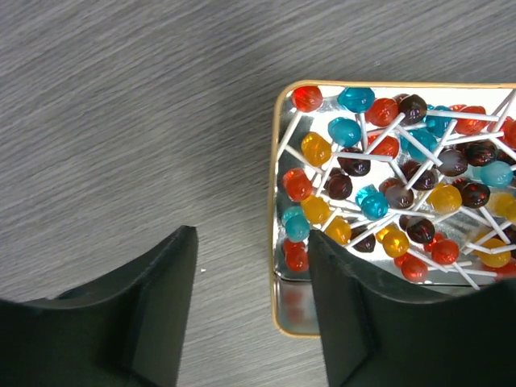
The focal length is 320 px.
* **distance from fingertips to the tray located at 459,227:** 12.1 cm
